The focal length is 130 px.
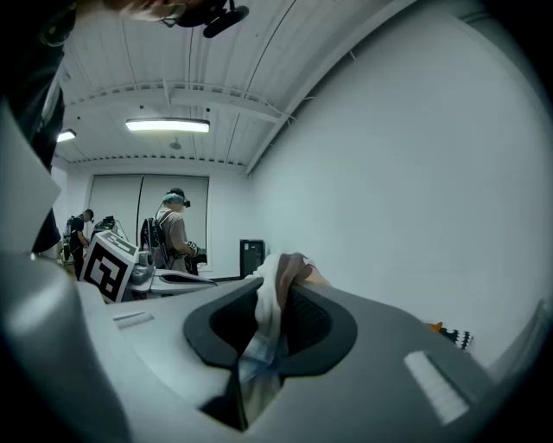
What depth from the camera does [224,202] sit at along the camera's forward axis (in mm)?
2917

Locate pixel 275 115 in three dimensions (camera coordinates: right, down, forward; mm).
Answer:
(-23, -1390, 1491)

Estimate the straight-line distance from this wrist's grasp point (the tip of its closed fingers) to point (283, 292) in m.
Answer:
0.017

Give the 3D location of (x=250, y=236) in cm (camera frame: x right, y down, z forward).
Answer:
(-63.4, 42.1, 303.5)

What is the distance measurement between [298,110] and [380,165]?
1.429 metres

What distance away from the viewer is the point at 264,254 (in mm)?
2125

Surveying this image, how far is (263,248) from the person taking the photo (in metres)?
2.103

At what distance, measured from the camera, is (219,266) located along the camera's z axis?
2.763m

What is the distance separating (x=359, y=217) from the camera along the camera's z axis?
32.34 inches

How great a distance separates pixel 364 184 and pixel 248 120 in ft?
6.324

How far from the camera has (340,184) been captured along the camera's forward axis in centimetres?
97.8

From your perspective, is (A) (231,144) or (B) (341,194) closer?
(B) (341,194)

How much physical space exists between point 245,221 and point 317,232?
216.2 cm

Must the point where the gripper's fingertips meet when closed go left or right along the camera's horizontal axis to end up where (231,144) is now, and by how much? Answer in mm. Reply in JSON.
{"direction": "left", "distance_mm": 904}

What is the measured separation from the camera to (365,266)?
29.44 inches

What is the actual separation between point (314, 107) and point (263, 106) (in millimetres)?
699

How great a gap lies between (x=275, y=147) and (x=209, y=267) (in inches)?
111.44

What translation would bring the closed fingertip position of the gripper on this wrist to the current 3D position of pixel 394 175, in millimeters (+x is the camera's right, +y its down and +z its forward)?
(700, -311, 490)

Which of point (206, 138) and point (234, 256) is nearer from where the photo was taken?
point (206, 138)

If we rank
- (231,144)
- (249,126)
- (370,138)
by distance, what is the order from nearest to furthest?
(370,138) < (249,126) < (231,144)

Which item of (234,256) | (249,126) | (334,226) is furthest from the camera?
(234,256)

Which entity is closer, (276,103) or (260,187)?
(276,103)

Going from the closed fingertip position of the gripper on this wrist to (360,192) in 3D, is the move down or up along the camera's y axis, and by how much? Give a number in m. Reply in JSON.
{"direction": "up", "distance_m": 0.237}

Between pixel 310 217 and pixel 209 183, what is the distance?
2.606 m

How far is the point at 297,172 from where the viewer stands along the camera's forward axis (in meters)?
1.500

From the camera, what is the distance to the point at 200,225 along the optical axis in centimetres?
278.2

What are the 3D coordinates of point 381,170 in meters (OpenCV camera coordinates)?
(0.660, -0.308, 0.668)
